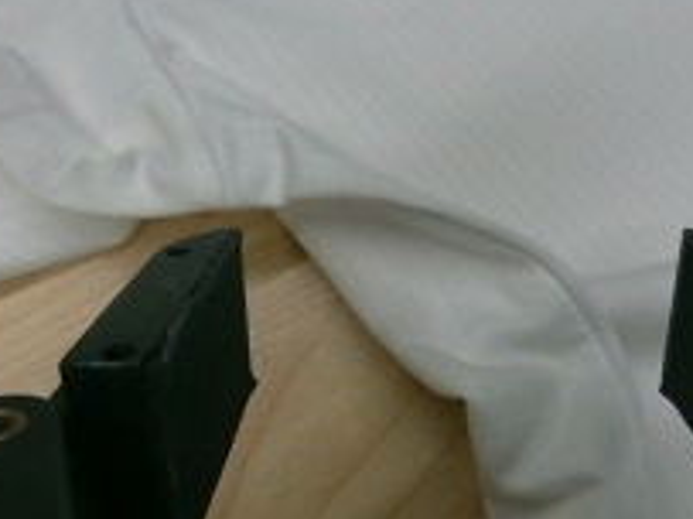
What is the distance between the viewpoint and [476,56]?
159 mm

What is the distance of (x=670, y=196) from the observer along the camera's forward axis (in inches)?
5.68

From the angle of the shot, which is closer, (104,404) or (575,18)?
(104,404)

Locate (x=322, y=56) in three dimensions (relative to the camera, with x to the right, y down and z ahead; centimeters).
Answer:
(-0.5, -4.4, 16.2)

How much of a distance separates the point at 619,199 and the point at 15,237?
120mm

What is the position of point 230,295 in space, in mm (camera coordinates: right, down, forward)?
(-15, 5, 99)

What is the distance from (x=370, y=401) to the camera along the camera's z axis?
13.5 centimetres

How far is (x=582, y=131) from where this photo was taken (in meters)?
0.151

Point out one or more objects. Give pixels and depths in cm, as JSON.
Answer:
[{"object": "T-shirt", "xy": [564, 384], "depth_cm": 12.7}]

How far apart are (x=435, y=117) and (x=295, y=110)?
0.029 metres

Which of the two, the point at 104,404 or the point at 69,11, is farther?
the point at 69,11

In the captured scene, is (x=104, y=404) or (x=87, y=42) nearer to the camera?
(x=104, y=404)

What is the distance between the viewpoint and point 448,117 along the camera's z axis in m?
0.154

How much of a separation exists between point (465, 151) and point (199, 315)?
82 mm

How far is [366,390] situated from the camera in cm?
13.6

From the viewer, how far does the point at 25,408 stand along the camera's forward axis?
0.241ft

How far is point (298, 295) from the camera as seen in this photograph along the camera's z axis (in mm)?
143

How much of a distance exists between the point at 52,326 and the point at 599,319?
103mm
